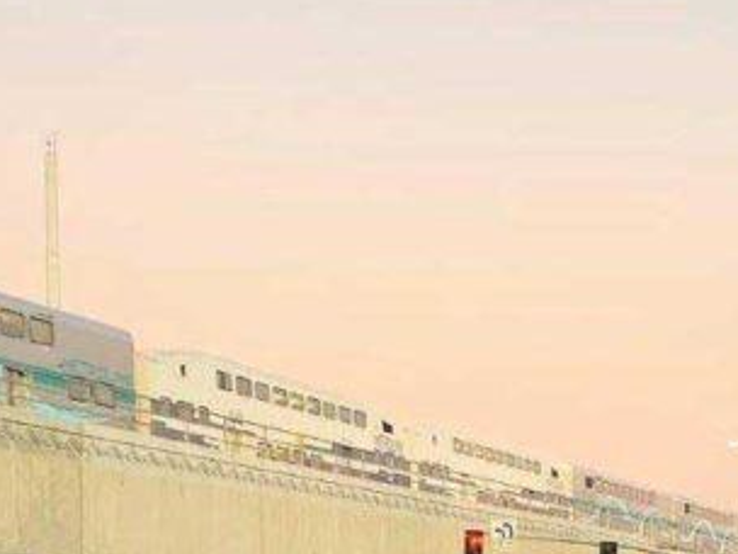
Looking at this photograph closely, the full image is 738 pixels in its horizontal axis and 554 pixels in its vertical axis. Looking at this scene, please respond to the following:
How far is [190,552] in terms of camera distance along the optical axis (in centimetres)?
4605

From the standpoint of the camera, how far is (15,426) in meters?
39.0

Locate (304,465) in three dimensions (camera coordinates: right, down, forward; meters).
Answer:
(-1.66, 4.87, 52.49)

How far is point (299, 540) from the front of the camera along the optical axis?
51128mm

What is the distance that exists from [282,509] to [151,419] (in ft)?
23.8

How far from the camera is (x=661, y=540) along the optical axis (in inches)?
3170

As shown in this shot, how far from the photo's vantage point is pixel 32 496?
130 ft

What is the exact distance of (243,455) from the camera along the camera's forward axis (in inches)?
1946

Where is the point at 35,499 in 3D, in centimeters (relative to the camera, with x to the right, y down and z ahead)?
(-660, 440, 3972)

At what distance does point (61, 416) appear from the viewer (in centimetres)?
4134

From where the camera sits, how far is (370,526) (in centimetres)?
5500

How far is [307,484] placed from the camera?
169 feet

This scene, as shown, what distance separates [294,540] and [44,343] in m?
9.68

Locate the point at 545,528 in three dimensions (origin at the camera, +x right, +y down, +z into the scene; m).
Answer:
(5.68, 8.14, 66.19)
